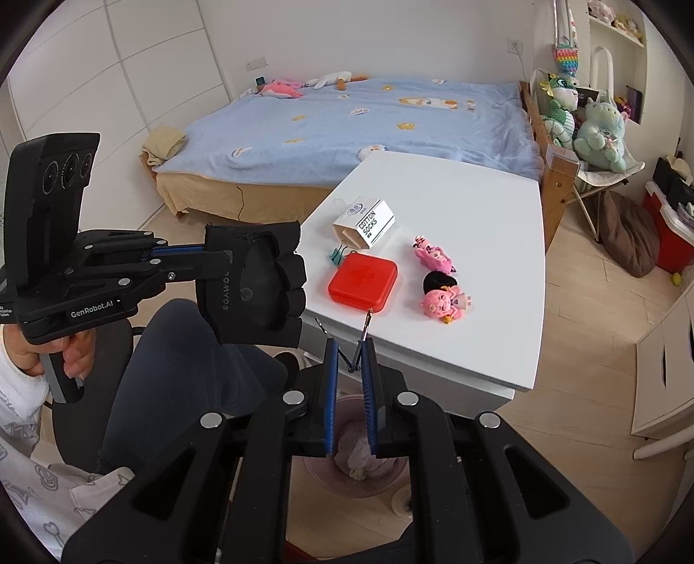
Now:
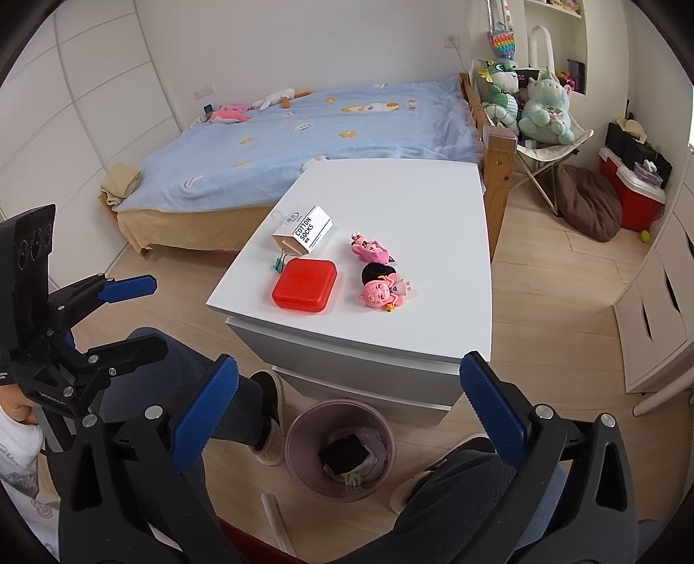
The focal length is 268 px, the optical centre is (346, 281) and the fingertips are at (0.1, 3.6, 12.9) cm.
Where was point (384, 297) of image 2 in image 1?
[445, 308]
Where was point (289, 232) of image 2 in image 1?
[352, 224]
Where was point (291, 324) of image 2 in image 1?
[346, 321]
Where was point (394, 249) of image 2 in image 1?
[456, 259]
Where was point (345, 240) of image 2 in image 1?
[406, 240]
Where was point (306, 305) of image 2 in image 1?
[363, 304]
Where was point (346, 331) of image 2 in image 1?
[402, 338]
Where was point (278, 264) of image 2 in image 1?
[335, 255]
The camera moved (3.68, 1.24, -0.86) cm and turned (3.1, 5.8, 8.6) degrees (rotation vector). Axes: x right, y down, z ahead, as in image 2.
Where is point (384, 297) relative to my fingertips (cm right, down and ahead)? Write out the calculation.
Match in image 1: (445, 308)
Lens distortion: too large to triangulate
Depth by eye: about 26.1 cm
Right of the camera = (x - centre x) * depth / focal length = (384 - 346) * 26.1 / 268 = 3.7 cm
Down from the camera = (y - centre y) * depth / focal length = (297 - 281) * 26.1 / 268 = 1.6 cm
From the fingertips = (right, down, depth) - fingertips = (3.7, 1.6, 26.1) - (0.1, 3.6, 12.9) = (3.6, -2.0, 13.2) cm
Would closing now pinch that exact spot? no
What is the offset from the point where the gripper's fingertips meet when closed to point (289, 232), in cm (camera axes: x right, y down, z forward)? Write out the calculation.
Match in image 1: (352, 224)
Lens distortion: small
Without the rotation = (352, 224) rotated by (-3.1, -5.8, -8.6) degrees = (318, 241)
Disparity in x = 318 - 289 = 29 px
Pixels from centre = 318 - 346 = -28 px
Depth = (focal length * move right - pixels from centre * move ahead) / disparity = (268 * 3.68 - (-28) * (-0.86)) / 29 = (986.24 - 24.08) / 29 = 962.16 / 29 = 33.2 cm
Right of the camera: about -7.3 cm
Down from the camera: about -6.2 cm
From the fingertips = (right, down, depth) - fingertips = (-7.3, -6.2, 33.2) - (0.1, 3.6, 12.9) = (-7.4, -9.8, 20.3) cm
Would closing now pinch that exact spot? no
